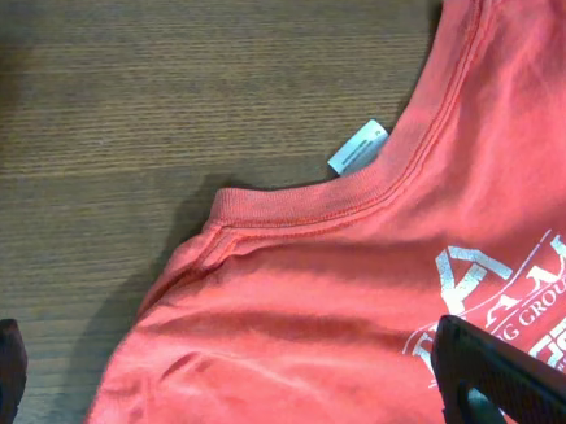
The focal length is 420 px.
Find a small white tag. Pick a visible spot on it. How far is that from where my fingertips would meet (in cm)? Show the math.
Where the fingertips would meet: at (227, 340), depth ~ 9.5 cm
Small white tag: at (356, 153), depth ~ 21.6 cm
Forward = object depth - fingertip depth = 21.6 - 9.5 = 12.1 cm
Right of the fingertips ~ 6.5 cm
Down from the fingertips ~ -5.3 cm
Distance = sqrt(forward**2 + right**2 + down**2) = sqrt(12.1**2 + 6.5**2 + (-5.3)**2) = 14.7 cm
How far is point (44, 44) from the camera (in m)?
0.208
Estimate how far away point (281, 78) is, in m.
0.216
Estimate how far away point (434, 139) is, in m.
0.218
